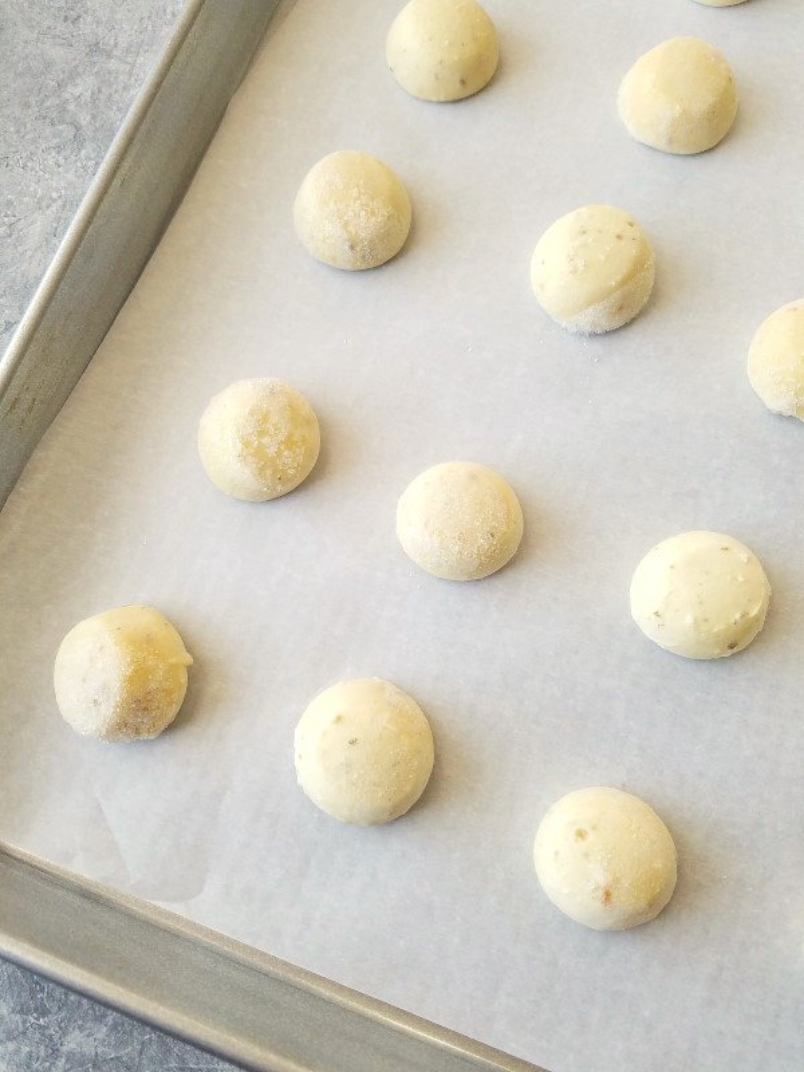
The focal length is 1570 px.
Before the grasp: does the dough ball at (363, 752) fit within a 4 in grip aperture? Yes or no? Yes
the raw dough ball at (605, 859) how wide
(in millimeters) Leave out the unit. 44
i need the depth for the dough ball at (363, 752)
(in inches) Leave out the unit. 18.4
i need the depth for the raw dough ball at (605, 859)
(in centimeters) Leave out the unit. 45.5
